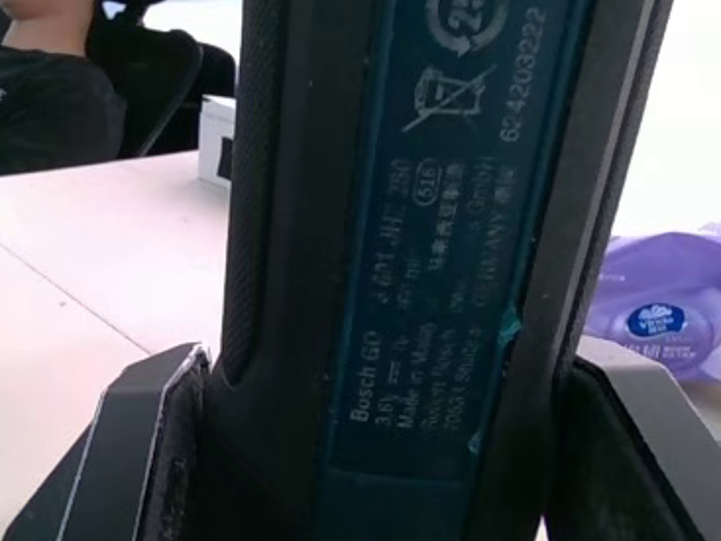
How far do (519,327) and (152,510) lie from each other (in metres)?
0.035

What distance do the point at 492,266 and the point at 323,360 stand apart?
0.016 m

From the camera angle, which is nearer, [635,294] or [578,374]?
[578,374]

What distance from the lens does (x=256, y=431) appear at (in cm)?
7.3

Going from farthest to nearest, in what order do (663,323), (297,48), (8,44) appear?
1. (8,44)
2. (663,323)
3. (297,48)

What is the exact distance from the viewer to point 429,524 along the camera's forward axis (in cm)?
7.2

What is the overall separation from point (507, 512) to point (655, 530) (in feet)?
0.056

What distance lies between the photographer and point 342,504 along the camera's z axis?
0.233ft

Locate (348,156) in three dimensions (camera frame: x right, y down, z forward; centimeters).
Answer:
(-0.1, -0.9, 6.3)

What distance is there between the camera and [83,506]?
60mm

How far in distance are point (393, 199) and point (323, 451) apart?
24mm

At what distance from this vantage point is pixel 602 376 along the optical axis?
75mm

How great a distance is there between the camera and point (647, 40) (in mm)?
66

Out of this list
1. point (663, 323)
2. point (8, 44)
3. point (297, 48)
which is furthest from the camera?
point (8, 44)

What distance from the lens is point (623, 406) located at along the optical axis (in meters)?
0.070

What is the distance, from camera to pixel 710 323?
0.423 m

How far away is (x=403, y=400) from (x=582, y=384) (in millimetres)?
19

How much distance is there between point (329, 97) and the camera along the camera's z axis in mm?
63

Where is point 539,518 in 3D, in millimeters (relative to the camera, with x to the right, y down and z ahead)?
(19, 26, 81)

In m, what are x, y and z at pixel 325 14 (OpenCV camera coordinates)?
(-0.003, -0.020, 0.062)

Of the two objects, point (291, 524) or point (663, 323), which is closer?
point (291, 524)

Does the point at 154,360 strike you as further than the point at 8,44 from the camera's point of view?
No
